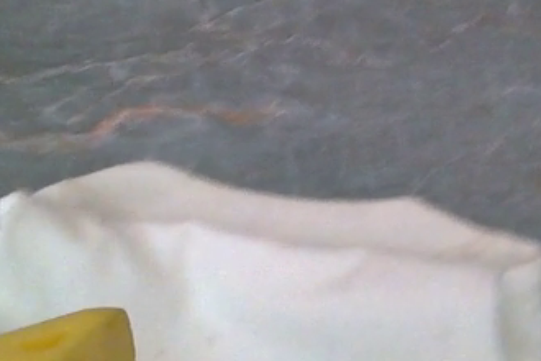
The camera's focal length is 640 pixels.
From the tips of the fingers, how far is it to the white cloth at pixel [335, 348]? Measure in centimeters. 13.9 centimeters.
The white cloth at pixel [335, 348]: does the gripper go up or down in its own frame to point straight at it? Down.
